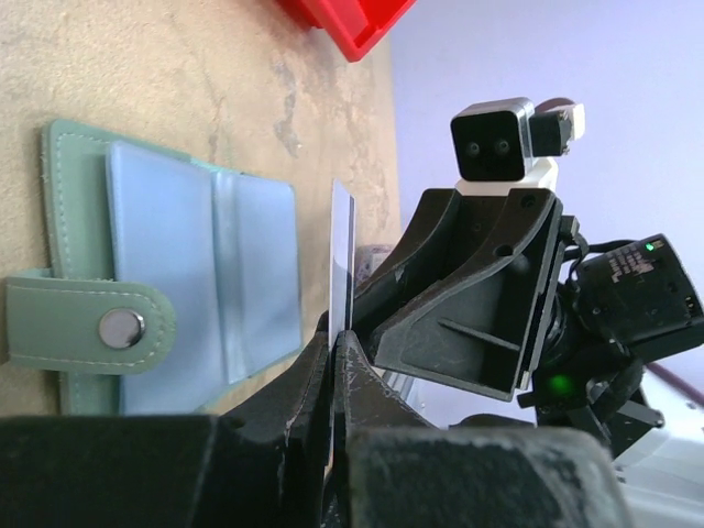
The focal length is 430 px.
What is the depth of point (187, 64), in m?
0.179
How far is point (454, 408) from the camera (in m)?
0.713
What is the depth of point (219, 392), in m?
0.183
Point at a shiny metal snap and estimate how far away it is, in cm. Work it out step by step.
Location: (121, 329)
Endpoints: (99, 329), (144, 329)
Apparent size = 144 - 99 = 45 px
True size: about 1.0 cm
Depth = focal length * true size / apparent size = 430 * 1.0 / 45 = 9.6 cm
